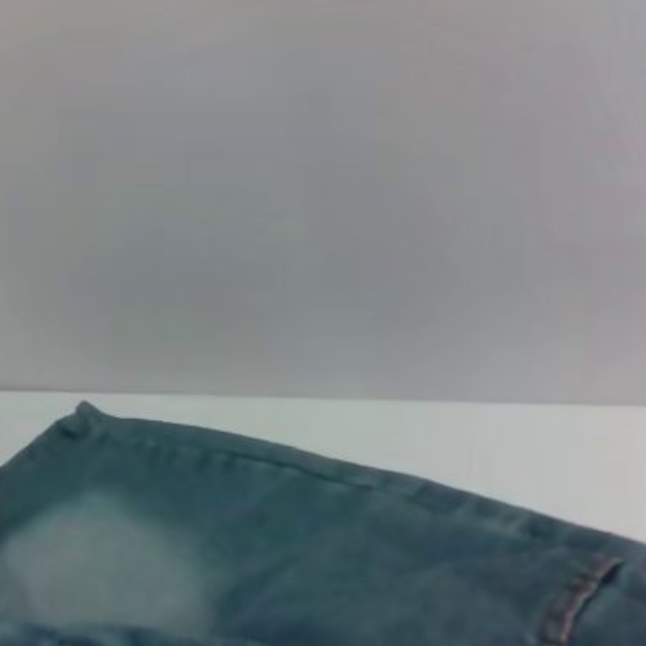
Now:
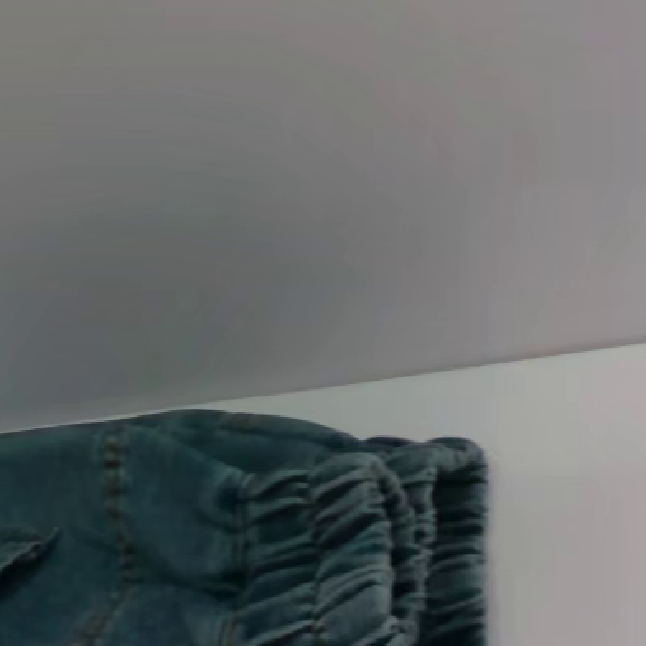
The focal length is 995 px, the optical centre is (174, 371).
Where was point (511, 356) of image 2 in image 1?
out of view
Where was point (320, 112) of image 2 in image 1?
out of view
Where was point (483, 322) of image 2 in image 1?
out of view
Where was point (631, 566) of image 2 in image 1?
out of view
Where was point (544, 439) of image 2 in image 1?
out of view
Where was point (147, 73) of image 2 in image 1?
out of view
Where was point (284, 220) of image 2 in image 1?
out of view
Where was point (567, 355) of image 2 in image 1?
out of view
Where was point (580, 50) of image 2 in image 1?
out of view
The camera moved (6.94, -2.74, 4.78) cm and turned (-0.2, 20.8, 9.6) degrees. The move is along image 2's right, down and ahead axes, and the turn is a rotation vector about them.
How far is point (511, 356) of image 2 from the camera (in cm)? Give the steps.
In image 1: out of view, so can't triangulate
Depth by eye ≈ 38.1 cm
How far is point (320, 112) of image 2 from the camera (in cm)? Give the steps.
In image 1: out of view, so can't triangulate
Depth by eye ≈ 34.0 cm
